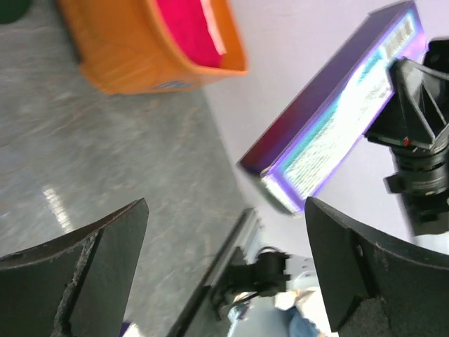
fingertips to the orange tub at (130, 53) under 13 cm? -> no
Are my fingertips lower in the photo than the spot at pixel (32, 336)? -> no
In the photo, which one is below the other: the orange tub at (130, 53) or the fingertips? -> the fingertips
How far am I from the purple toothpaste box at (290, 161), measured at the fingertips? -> about 5.4 cm
